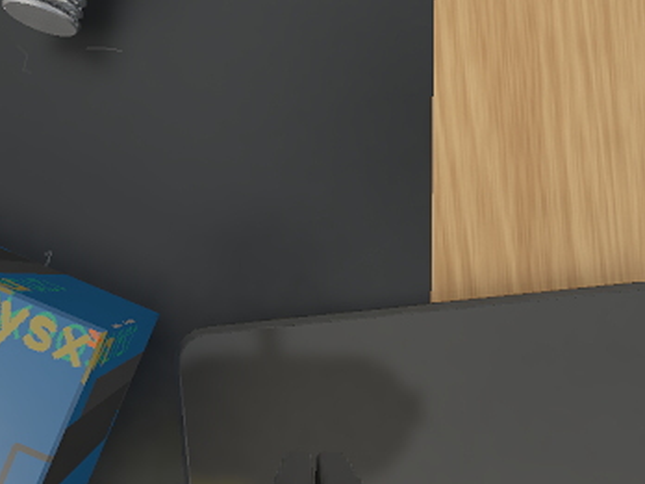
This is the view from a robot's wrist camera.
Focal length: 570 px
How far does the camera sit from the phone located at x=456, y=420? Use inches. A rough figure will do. 6 inches.
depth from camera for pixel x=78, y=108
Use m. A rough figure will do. 0.16 meters.
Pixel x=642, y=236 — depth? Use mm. 176 millimeters.
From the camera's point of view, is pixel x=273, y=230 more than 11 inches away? No.
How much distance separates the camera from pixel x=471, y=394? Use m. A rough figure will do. 0.16 meters.
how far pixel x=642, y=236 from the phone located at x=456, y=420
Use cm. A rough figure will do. 8 centimeters.
